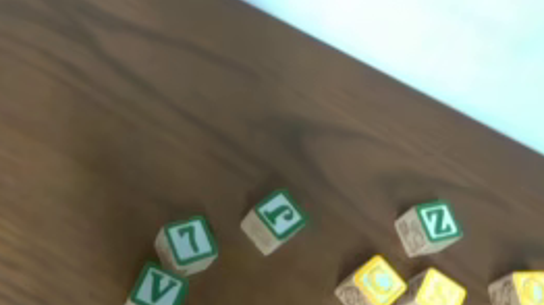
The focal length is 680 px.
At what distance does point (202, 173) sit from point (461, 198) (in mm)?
211

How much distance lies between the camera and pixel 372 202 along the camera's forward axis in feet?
1.750

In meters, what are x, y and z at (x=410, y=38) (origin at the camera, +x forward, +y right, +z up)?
(0.567, 0.106, 0.090)

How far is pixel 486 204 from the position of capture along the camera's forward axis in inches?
22.34

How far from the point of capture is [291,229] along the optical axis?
0.464 m

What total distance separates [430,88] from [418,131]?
0.044 m

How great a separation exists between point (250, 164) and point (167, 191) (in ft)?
0.228

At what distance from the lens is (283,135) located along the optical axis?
1.757 ft

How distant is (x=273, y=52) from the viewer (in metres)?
0.573

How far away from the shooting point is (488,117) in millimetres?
604

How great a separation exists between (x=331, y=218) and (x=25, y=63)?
258 millimetres

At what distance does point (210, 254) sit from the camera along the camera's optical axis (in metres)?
0.436

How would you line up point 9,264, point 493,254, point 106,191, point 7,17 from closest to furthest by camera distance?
point 9,264
point 106,191
point 7,17
point 493,254

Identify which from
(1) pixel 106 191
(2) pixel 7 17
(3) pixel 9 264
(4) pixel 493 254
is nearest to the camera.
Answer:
(3) pixel 9 264

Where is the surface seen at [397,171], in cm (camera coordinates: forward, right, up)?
(55.5, 9.6, -1.6)

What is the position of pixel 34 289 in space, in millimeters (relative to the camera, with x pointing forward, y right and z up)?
(416, -154, -89)

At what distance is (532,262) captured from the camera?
1.820 ft

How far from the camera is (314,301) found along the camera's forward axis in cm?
47.7

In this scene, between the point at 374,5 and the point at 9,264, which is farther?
the point at 374,5

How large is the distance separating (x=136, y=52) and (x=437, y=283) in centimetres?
28.1

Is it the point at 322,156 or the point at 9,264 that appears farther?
the point at 322,156

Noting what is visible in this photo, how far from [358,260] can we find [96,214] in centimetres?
19.3
